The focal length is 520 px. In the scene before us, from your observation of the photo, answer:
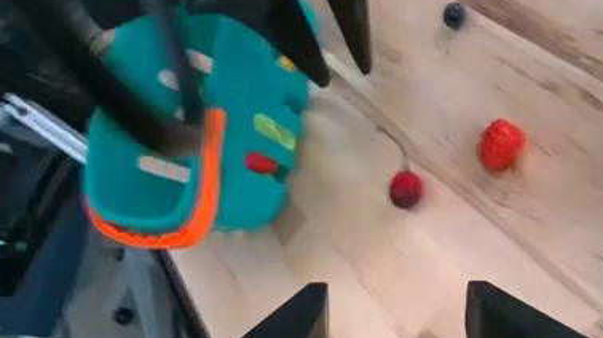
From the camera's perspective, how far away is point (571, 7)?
11.32 inches

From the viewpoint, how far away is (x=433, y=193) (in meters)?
0.313

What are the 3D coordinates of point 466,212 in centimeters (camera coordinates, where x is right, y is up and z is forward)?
(9.7, -2.6, 29.4)

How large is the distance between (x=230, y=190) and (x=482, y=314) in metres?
0.271

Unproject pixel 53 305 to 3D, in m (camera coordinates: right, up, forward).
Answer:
(-0.693, -0.386, 1.493)

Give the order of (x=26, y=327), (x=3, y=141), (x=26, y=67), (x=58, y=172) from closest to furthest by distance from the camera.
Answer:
(x=26, y=67), (x=58, y=172), (x=26, y=327), (x=3, y=141)

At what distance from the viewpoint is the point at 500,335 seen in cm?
8.0

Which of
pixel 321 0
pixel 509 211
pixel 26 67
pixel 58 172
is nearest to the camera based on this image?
pixel 509 211

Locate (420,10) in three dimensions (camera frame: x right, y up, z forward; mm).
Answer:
(84, 111, 366)

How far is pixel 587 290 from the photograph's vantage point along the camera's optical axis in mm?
235

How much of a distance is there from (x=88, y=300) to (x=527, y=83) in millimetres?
2504

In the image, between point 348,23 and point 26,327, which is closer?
point 348,23

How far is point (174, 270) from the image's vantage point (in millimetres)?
484

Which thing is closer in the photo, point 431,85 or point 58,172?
point 431,85

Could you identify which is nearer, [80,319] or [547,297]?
[547,297]

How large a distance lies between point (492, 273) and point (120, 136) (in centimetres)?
31.9

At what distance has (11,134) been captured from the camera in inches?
68.60

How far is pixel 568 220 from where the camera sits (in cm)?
25.2

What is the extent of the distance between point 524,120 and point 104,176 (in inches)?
12.61

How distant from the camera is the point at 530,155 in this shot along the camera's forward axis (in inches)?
10.92

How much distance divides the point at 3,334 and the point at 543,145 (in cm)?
174.4

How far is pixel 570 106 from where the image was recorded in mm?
270

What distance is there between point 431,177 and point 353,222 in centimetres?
6.4
